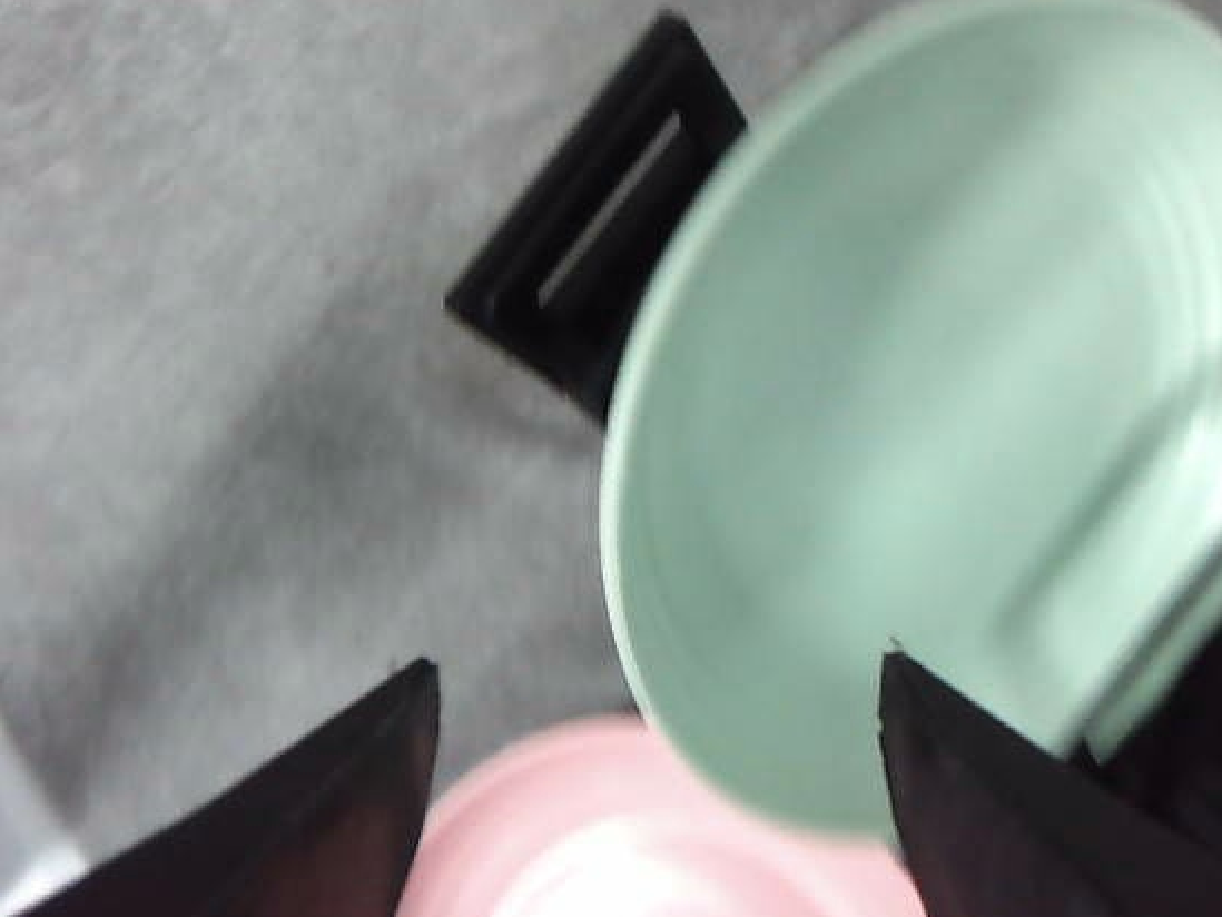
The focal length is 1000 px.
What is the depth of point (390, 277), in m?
0.432
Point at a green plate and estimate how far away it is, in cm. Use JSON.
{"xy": [971, 363], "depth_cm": 24.8}
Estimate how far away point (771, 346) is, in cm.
21.9
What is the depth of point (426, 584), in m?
0.388
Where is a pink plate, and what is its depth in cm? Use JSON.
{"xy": [637, 878], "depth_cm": 32.8}
